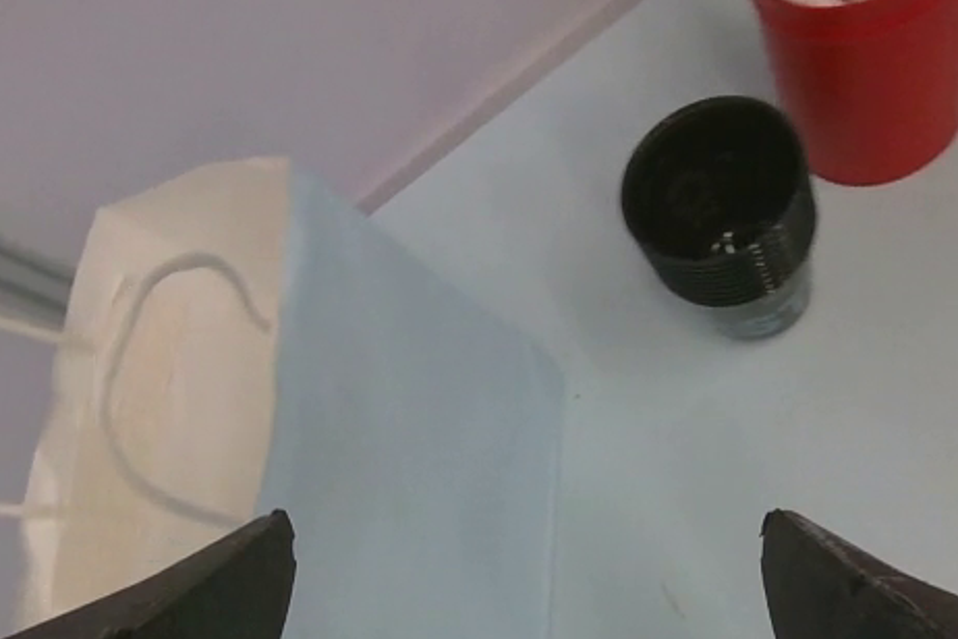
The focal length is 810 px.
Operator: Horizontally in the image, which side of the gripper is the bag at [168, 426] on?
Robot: left
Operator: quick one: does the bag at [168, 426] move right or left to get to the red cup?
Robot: right
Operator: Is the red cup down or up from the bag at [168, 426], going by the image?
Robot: up
